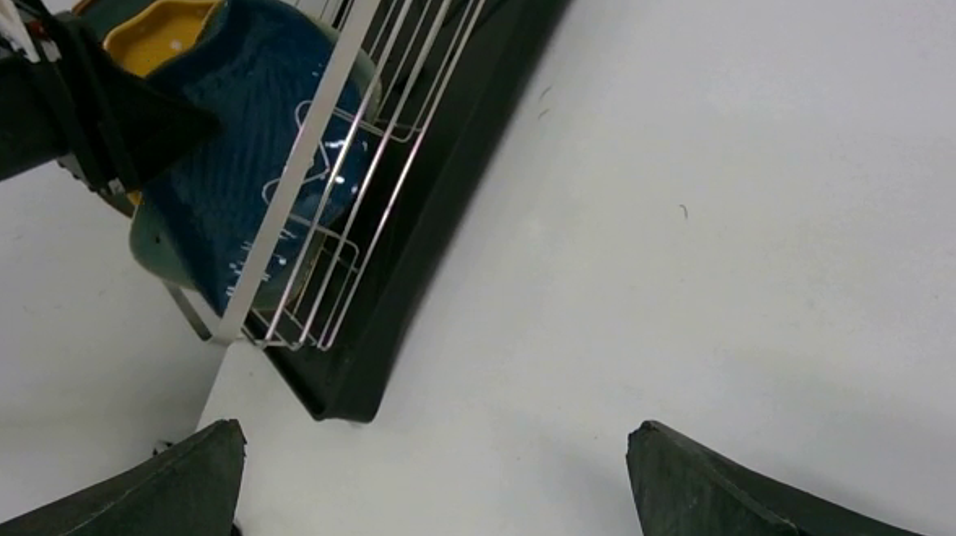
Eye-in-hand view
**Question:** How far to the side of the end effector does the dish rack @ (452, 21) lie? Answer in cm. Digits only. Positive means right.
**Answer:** +1.0

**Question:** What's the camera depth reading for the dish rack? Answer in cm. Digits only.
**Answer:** 45.1

